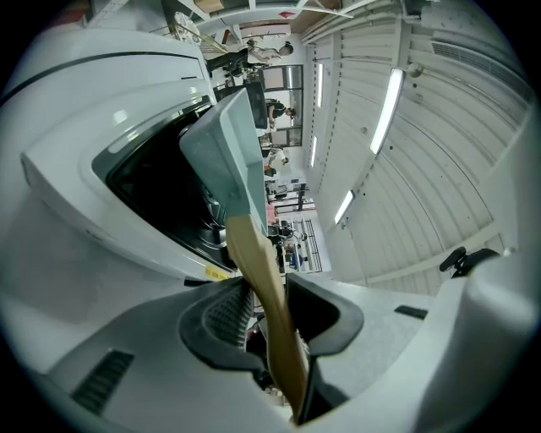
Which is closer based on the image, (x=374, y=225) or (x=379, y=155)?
(x=379, y=155)

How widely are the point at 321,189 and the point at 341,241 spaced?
2098 mm

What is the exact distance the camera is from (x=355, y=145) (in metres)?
2.43

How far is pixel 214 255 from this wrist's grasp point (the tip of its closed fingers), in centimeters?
11.5

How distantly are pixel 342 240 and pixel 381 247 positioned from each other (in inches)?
58.36

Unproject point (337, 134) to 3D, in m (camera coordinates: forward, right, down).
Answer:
(3.043, 1.932, -2.278)

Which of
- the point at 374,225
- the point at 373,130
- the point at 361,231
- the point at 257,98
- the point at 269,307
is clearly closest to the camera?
the point at 269,307

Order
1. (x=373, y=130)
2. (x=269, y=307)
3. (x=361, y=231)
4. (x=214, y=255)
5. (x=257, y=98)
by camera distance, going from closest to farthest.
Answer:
(x=269, y=307)
(x=214, y=255)
(x=257, y=98)
(x=373, y=130)
(x=361, y=231)

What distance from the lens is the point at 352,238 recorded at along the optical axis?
10.180 ft

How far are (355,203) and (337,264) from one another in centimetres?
221.4

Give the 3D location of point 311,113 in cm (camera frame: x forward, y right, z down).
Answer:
(389.5, 153.8, -371.6)

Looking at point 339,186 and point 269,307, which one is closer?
point 269,307

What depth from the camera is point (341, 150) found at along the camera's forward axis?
10.142 ft

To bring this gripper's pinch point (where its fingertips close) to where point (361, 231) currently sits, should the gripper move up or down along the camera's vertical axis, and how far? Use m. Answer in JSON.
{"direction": "down", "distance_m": 0.378}

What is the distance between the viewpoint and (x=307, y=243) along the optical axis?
158.73 inches

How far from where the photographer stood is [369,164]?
2.03 meters

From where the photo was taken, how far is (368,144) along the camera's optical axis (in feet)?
6.51

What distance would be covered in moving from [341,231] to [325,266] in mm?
1346

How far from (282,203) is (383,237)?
3.24 m

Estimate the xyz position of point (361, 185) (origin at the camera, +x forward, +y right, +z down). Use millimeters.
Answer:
(2504, 2078, -638)

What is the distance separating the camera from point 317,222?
4.38 meters

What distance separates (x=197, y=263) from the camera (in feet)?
0.47

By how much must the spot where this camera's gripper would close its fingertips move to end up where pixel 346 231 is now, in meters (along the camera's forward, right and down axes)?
(3.176, 2.152, 0.451)

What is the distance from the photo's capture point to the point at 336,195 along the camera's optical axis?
3.77 meters

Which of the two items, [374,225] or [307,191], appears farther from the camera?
[307,191]

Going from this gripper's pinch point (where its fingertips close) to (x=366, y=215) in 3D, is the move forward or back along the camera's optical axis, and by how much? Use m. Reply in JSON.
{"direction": "forward", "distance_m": 2.356}

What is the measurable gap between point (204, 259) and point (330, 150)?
465.9cm
